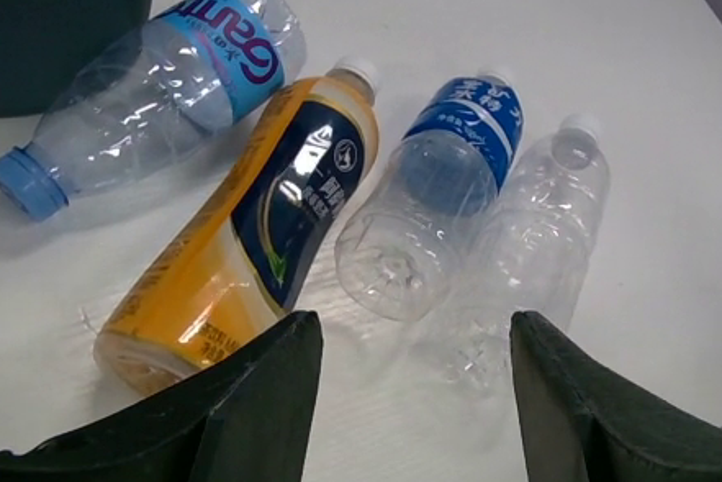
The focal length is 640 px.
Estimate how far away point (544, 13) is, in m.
0.553
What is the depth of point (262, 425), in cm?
10.2
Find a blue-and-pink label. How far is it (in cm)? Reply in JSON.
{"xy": [225, 30], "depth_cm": 30.9}
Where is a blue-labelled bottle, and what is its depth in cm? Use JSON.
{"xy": [207, 61], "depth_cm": 30.3}
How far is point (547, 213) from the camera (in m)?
0.408
